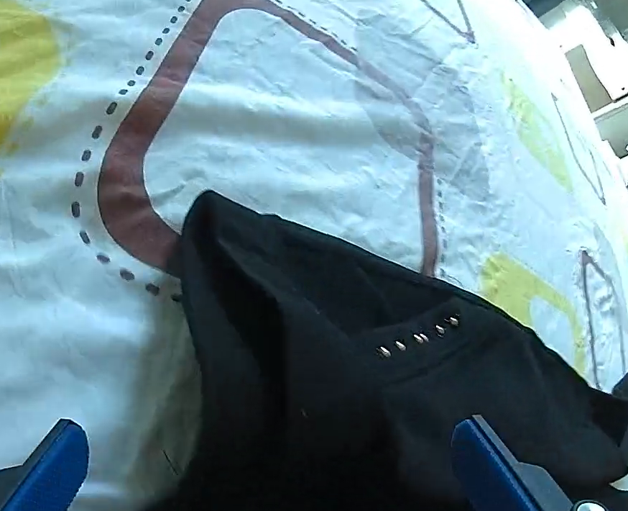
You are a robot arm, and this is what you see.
Q: Which is nearest the camera out of the point at (592, 248) and the point at (516, 487)?
A: the point at (516, 487)
Q: If you measured straight from the point at (454, 204) to the point at (592, 248) with a ruler, what would you get?
A: 43.9 cm
Q: Given the point at (86, 13) and the point at (454, 204), return the one closer to the camera.
A: the point at (86, 13)
Q: Tell me how far into the scene the point at (505, 88) sits, measured from the camera.
A: 58.4 cm
